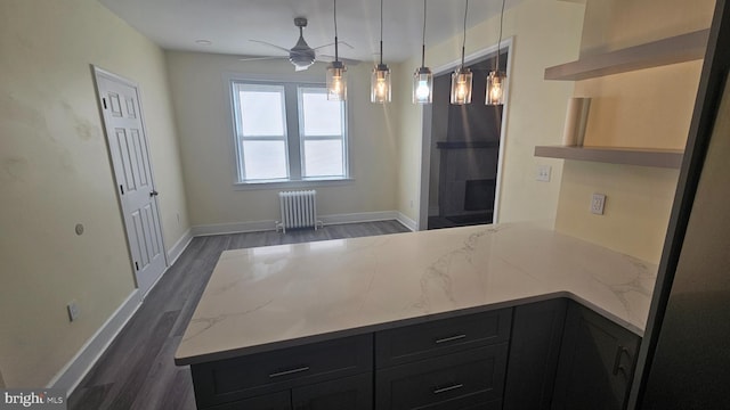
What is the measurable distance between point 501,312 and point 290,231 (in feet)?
13.0

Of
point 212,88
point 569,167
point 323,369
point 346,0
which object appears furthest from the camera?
point 212,88

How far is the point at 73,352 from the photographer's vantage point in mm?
1900

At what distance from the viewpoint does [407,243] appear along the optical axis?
1.78 m

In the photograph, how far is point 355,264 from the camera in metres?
1.48

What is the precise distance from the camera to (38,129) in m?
1.75

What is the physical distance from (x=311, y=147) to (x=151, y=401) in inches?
148

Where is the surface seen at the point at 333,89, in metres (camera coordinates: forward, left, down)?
(1.64, 0.17, -0.63)

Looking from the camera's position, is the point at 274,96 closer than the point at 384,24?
No

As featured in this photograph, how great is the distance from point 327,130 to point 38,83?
339 centimetres

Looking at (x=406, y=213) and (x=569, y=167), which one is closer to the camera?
(x=569, y=167)

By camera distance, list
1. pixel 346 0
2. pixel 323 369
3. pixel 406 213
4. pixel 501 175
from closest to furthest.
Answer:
pixel 323 369 < pixel 346 0 < pixel 501 175 < pixel 406 213

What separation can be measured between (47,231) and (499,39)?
3.66 m

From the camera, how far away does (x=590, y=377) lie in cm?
121

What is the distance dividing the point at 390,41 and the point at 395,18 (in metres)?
0.75

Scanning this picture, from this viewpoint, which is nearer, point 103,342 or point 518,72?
point 103,342

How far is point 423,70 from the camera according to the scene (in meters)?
1.60

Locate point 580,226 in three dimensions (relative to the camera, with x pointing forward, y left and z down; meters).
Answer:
(1.85, -1.33, 0.13)

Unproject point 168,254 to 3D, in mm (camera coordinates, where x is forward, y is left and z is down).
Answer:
(3557, 2334, 589)

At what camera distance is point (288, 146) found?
470cm

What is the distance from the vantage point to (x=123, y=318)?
248 cm

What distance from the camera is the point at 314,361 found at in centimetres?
102

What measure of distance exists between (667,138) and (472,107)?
393cm
